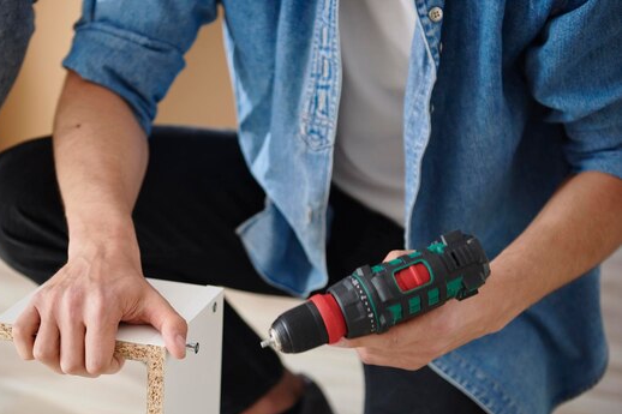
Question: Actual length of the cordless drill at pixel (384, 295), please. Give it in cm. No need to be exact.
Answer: 20

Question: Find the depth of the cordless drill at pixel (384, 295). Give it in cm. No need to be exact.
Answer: 118

